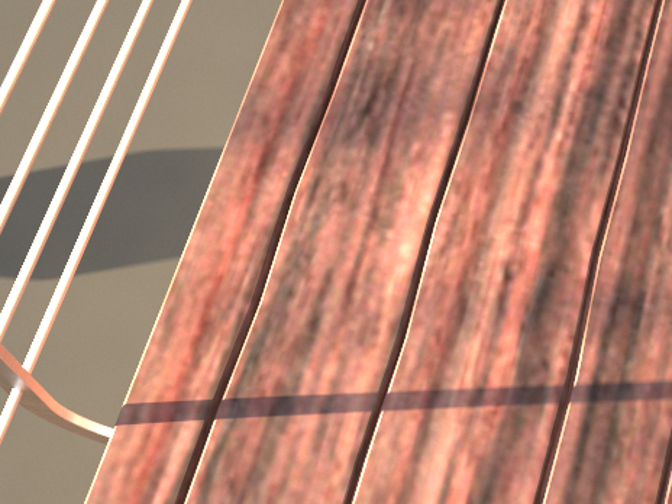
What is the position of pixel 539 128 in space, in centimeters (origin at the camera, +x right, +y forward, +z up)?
(23, 143, 14)

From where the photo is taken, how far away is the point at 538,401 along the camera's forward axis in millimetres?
1296

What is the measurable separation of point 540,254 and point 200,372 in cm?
38

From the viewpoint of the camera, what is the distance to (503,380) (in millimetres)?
1310

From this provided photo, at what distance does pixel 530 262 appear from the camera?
1.36 metres

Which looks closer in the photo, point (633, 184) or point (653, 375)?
point (653, 375)

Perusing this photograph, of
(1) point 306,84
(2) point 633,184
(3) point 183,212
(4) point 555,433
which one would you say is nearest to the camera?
(4) point 555,433

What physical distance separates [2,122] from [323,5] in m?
10.6

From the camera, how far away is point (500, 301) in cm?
135

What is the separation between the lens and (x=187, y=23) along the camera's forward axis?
11.8 metres

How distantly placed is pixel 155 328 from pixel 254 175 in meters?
0.20

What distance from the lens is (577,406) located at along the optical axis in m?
1.29

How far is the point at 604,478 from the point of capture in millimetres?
1253

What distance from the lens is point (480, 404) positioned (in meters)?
1.30

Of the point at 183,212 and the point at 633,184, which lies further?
the point at 183,212

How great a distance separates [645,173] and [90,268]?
9930 mm

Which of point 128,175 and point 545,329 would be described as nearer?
point 545,329

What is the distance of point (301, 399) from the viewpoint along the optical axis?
1.33m

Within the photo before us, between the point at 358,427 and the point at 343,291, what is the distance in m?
0.15

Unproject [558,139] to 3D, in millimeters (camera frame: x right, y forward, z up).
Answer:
(251, 1425, 127)

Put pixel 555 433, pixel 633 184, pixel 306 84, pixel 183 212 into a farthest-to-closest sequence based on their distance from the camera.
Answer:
pixel 183 212, pixel 306 84, pixel 633 184, pixel 555 433

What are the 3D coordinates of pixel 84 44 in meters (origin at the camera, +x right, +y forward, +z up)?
(-0.23, 1.23, 0.20)

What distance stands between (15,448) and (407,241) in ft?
31.6
